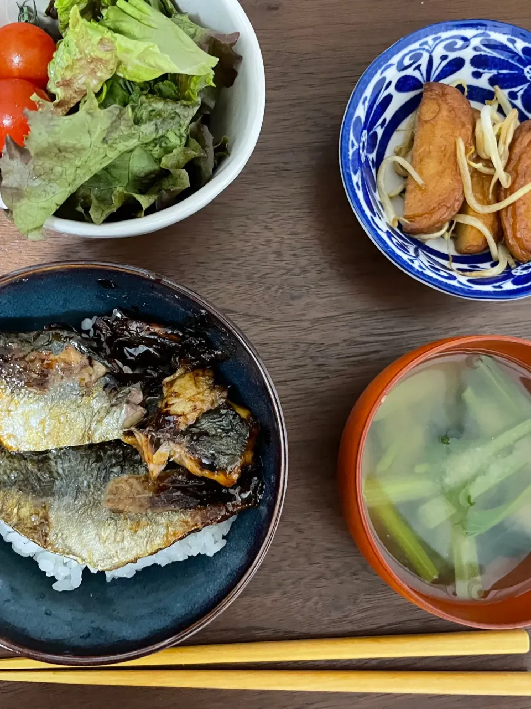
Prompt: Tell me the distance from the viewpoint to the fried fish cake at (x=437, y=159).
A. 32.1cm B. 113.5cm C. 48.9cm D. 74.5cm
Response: A

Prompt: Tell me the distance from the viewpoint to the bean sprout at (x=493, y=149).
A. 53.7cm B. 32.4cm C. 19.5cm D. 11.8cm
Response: B

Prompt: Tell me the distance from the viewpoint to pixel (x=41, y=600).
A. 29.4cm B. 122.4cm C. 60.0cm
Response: A

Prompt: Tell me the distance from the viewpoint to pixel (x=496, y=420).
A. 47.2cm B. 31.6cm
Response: B

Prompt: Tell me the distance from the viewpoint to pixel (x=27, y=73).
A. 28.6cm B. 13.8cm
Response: A

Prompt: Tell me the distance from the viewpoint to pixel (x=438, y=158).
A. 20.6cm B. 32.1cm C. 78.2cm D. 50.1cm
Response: B

